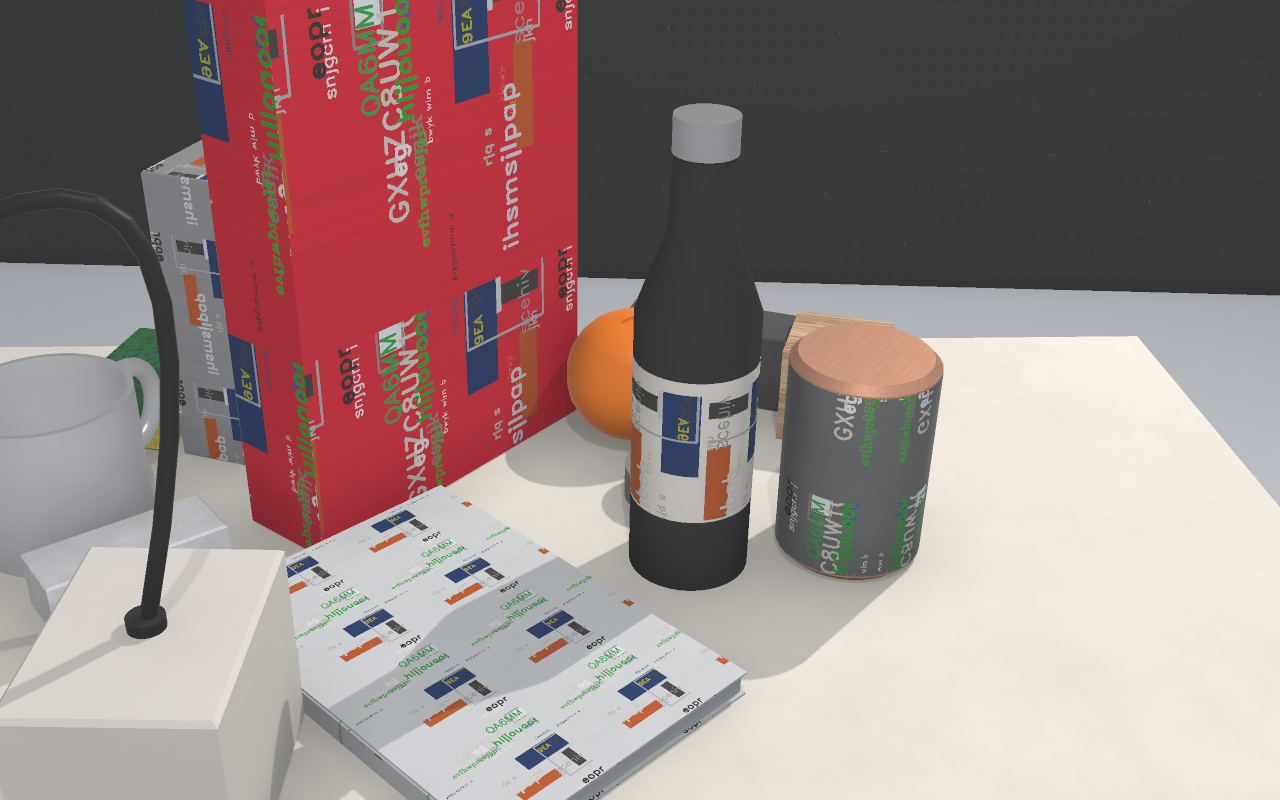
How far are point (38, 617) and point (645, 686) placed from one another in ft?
0.954

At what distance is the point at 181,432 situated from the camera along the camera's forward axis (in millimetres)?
790

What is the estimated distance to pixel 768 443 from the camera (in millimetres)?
820

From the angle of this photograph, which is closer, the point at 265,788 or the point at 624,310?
the point at 265,788

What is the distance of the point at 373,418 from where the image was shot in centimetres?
70.7

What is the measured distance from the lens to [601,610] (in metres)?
0.659

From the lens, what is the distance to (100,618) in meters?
0.525

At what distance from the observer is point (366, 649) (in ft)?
2.068

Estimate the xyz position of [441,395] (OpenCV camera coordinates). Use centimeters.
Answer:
(-10.4, -0.2, 74.4)

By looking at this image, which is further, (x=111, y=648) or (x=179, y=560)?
(x=179, y=560)

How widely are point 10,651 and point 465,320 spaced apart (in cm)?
26.8

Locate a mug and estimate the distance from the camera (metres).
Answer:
(76,459), 0.670 metres

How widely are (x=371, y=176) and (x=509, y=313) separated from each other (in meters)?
0.138

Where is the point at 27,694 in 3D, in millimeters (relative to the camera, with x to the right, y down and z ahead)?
(-211, 101, 487)

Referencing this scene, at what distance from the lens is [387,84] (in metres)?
0.645

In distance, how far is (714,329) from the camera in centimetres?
62.7

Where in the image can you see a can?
(856, 449)

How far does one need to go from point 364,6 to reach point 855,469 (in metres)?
0.307

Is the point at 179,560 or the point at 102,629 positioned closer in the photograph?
the point at 102,629
